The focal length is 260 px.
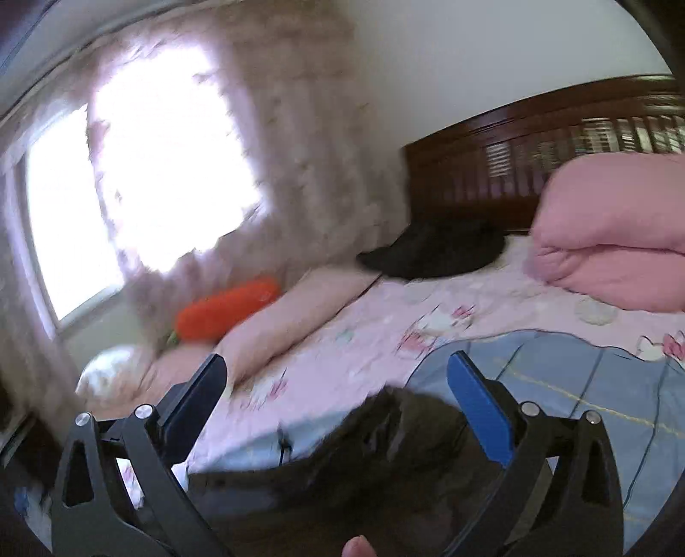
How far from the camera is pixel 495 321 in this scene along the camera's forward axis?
1.627ft

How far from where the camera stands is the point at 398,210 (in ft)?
4.806

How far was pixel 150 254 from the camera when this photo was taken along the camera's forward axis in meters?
0.952

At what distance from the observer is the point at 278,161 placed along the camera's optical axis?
1192mm

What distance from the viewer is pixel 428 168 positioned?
4.211ft

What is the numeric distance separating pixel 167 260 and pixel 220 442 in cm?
85.4

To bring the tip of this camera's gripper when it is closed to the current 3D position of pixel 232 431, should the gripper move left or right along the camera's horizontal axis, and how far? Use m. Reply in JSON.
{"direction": "left", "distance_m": 0.242}

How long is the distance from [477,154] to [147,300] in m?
1.625

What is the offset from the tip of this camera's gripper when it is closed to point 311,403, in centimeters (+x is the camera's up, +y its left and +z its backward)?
(-22.3, 5.8, -38.3)

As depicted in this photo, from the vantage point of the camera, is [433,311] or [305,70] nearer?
[433,311]

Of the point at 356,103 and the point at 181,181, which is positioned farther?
the point at 356,103

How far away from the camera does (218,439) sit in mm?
472

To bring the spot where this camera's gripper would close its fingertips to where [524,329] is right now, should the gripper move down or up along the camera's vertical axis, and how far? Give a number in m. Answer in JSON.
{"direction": "down", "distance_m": 0.061}

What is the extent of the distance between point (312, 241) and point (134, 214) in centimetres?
88.5

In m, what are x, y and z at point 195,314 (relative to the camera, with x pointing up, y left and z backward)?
(-0.142, 0.596, -0.973)

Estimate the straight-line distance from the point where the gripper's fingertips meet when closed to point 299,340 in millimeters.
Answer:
741

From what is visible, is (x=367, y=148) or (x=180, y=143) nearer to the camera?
(x=180, y=143)

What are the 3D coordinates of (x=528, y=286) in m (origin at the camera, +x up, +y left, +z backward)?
(-0.018, -0.481, -0.545)

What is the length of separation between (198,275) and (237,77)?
108.5 centimetres

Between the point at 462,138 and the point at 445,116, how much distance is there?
15.7 centimetres

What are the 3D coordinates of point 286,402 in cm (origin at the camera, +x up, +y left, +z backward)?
(-27.7, 11.9, -54.7)

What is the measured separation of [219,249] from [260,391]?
0.716 m

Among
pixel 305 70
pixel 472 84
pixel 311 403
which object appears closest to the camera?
pixel 311 403

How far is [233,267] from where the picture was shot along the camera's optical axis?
1.134 metres

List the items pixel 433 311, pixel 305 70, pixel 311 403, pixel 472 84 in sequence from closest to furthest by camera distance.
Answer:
1. pixel 311 403
2. pixel 433 311
3. pixel 472 84
4. pixel 305 70

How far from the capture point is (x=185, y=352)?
87.6cm

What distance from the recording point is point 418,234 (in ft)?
2.912
